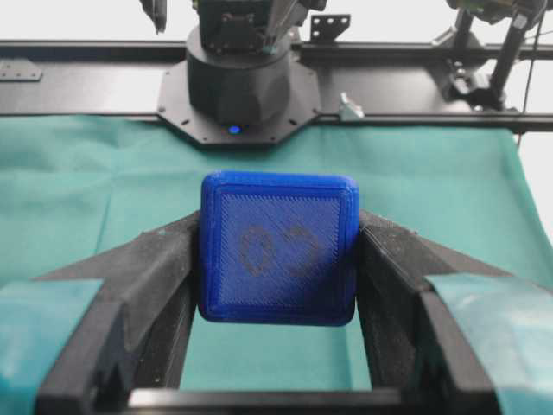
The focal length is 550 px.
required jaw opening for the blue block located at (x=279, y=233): 0.041 metres
